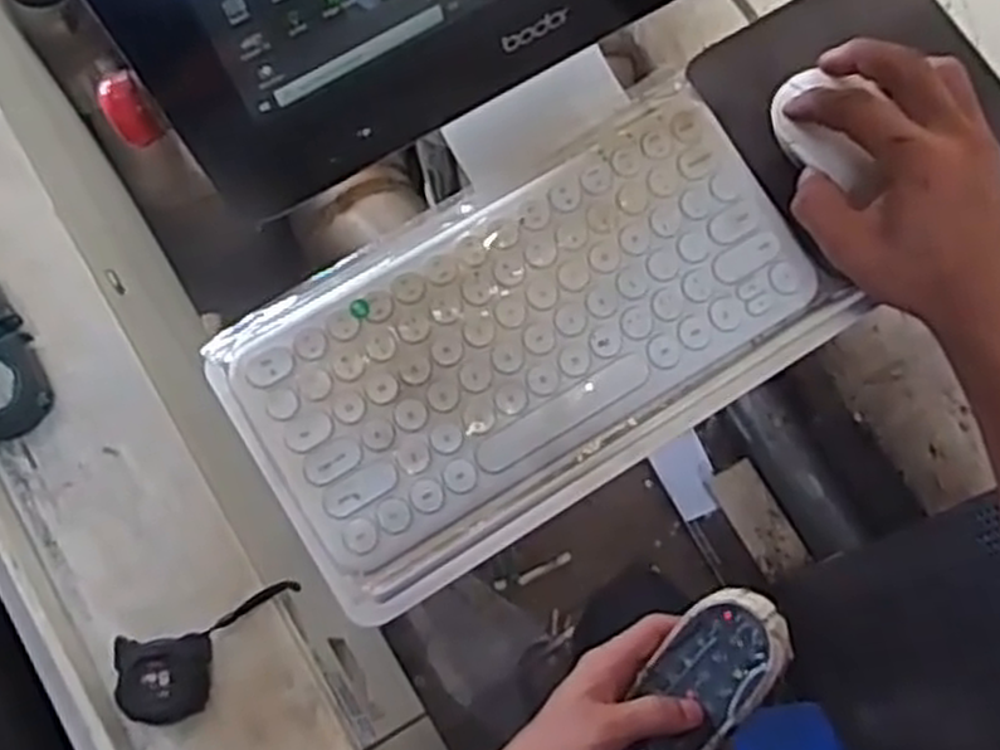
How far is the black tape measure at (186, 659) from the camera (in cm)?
76.2
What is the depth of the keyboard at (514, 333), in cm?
49.7
